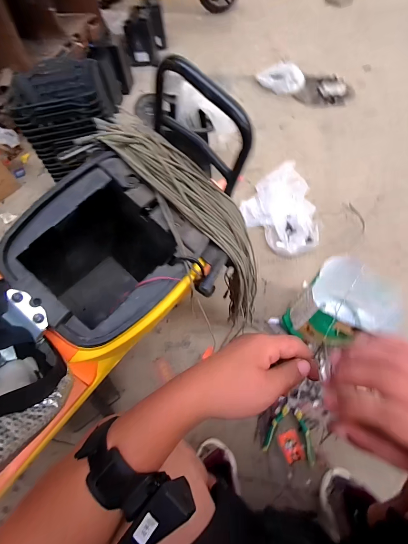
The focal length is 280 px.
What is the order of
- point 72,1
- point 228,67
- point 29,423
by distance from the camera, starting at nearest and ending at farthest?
point 29,423 < point 72,1 < point 228,67

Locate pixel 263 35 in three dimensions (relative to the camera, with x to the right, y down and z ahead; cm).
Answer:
(46.0, -182.9, 213.7)

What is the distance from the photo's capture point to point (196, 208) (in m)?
0.46

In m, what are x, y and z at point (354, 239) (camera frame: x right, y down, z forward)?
(0.580, -0.126, 1.065)

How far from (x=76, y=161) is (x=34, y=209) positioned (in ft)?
0.36

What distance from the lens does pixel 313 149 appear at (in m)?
1.43

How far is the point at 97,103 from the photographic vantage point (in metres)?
1.00

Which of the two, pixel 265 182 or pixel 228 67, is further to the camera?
pixel 228 67

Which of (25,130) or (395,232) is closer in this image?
(25,130)

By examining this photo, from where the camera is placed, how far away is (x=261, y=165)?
1.28 m

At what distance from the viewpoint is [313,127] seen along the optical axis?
4.934 ft

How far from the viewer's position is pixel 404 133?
4.642 ft

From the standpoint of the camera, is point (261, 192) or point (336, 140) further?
point (336, 140)

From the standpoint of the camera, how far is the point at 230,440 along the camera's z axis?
799 mm

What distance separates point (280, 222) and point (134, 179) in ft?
2.59

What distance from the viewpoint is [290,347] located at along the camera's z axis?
268 mm

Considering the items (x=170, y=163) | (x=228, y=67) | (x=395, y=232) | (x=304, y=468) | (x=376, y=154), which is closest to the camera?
(x=170, y=163)

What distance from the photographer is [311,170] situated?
1.35 m

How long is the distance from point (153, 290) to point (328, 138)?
1.48 m

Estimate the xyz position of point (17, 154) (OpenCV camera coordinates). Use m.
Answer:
(-1.006, -0.637, 1.491)

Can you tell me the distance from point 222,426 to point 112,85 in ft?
5.95

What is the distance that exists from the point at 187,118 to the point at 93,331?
0.99 metres

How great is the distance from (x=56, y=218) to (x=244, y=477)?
812 mm
